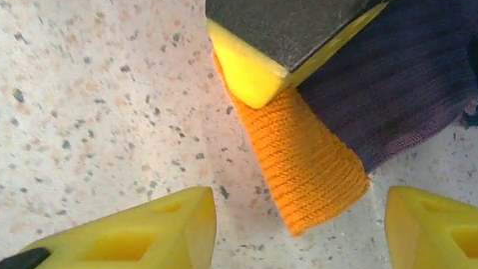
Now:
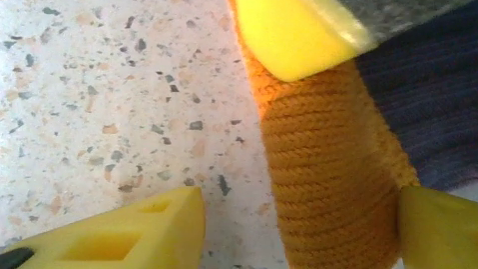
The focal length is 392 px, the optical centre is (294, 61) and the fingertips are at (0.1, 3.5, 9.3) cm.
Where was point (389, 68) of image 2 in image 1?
[323, 94]
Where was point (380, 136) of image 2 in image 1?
[323, 133]
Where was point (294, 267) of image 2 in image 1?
[287, 217]
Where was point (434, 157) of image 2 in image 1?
[363, 144]
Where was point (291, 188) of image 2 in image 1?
[273, 167]
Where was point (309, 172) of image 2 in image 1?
[282, 155]
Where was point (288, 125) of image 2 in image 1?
[265, 131]
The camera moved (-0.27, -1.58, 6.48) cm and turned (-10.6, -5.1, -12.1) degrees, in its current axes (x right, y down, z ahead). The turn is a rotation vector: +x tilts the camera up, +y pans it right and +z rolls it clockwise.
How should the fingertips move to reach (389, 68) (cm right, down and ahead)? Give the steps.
Match in image 1: (323, 94)
Lens distortion: small
Without the rotation = (323, 94) rotated by (10.6, 5.1, 12.1) degrees = (358, 31)
Shift in y = 31 - 68 = -37 px
Pixels from centre = 31 - 61 = -30 px
Depth = (focal length × move down - pixels from centre × move ahead) / shift = (392 × (-1.58) - (-30) × 6.48) / (-37) = (-619.36 - (-194.4)) / (-37) = -424.96 / (-37) = 11.5 cm
Right of the camera = (x - centre x) × depth / focal length = (389 - 294) × 11.5 / 392 = 2.8 cm
Down from the camera = (y - centre y) × depth / focal length = (68 - 61) × 11.5 / 392 = 0.2 cm
Offset = (right, down, depth) - fingertips = (2.8, 0.2, 11.5) - (0.1, 3.5, 9.3) = (2.7, -3.3, 2.2) cm
Is that point where the fingertips would close? no
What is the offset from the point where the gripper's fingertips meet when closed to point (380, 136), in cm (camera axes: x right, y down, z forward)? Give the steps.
Match in image 1: (323, 133)
Lens distortion: small
Without the rotation = (323, 133) rotated by (10.6, 5.1, 12.1) degrees = (349, 69)
Shift in y = 69 - 136 = -67 px
Pixels from centre = 69 - 61 = 8 px
Depth = (focal length × move down - pixels from centre × move ahead) / shift = (392 × (-1.58) - 8 × 6.48) / (-67) = (-619.36 - 51.84) / (-67) = -671.2 / (-67) = 10.0 cm
Right of the camera = (x - centre x) × depth / focal length = (380 - 294) × 10.0 / 392 = 2.2 cm
Down from the camera = (y - centre y) × depth / focal length = (136 - 61) × 10.0 / 392 = 1.9 cm
Offset = (right, down, depth) - fingertips = (2.2, 1.9, 10.0) - (0.1, 3.5, 9.3) = (2.1, -1.6, 0.7) cm
Is that point where the fingertips would close? maybe
